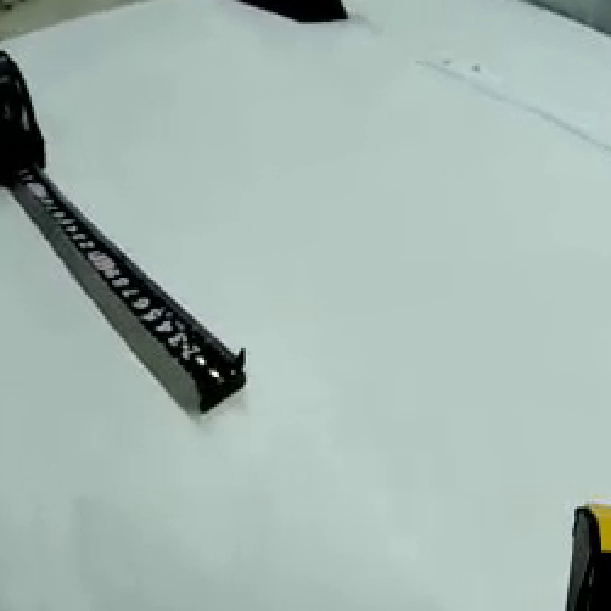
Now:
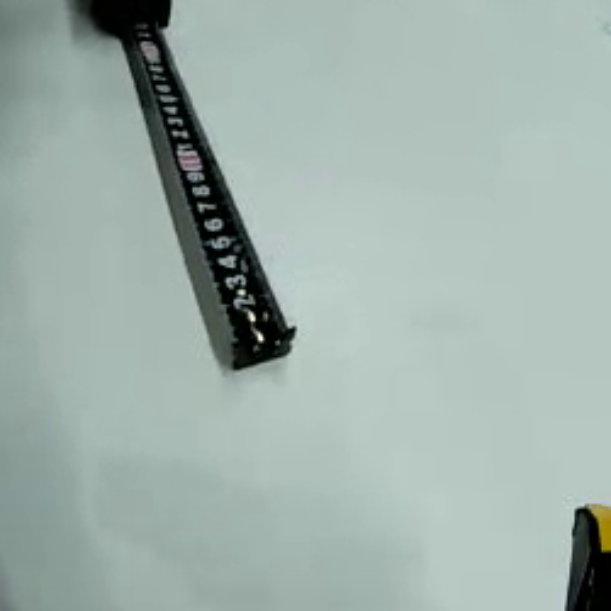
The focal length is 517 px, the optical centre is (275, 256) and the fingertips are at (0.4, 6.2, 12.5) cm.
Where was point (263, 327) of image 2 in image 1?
[215, 366]
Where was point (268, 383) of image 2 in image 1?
[235, 416]
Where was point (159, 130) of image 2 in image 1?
[66, 245]
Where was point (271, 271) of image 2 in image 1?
[203, 327]
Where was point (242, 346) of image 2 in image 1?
[204, 389]
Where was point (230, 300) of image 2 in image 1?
[178, 355]
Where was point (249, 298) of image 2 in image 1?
[194, 347]
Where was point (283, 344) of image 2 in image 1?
[237, 373]
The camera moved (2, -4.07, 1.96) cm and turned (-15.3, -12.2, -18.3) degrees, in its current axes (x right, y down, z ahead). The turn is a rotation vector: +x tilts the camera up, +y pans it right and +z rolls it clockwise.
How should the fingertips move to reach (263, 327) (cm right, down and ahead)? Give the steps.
In image 1: (215, 366)
Lens distortion: small
With the camera's turn undone = (215, 366) rotated by (15.3, 12.2, 18.3) degrees = (315, 221)
Shift in y = 221 − 327 = -106 px
Pixels from centre = 221 − 256 = -35 px
Depth = (focal length × move down − pixels from centre × move ahead) ÷ shift = (517 × (-4.07) − (-35) × 1.96) ÷ (-106) = (-2104.19 − (-68.6)) ÷ (-106) = -2035.59 ÷ (-106) = 19.2 cm
Right of the camera = (x − centre x) × depth ÷ focal length = (263 − 275) × 19.2 ÷ 517 = -0.4 cm
Down from the camera = (y − centre y) × depth ÷ focal length = (327 − 256) × 19.2 ÷ 517 = 2.6 cm
Offset = (right, down, depth) − fingertips = (-0.4, 2.6, 19.2) − (0.4, 6.2, 12.5) = (-0.8, -3.6, 6.7) cm
Would the fingertips close on that exact spot? no
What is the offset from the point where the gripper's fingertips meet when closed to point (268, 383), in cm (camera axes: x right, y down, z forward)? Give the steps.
In image 1: (235, 416)
Lens distortion: small
With the camera's turn undone = (235, 416) rotated by (15.3, 12.2, 18.3) degrees = (319, 272)
Shift in y = 272 − 383 = -111 px
Pixels from centre = 272 − 256 = 16 px
Depth = (focal length × move down − pixels from centre × move ahead) ÷ shift = (517 × (-4.07) − 16 × 1.96) ÷ (-111) = (-2104.19 − 31.36) ÷ (-111) = -2135.55 ÷ (-111) = 19.2 cm
Right of the camera = (x − centre x) × depth ÷ focal length = (268 − 275) × 19.2 ÷ 517 = -0.3 cm
Down from the camera = (y − centre y) × depth ÷ focal length = (383 − 256) × 19.2 ÷ 517 = 4.7 cm
Offset = (right, down, depth) − fingertips = (-0.3, 4.7, 19.2) − (0.4, 6.2, 12.5) = (-0.7, -1.5, 6.7) cm
Would the fingertips close on that exact spot? no
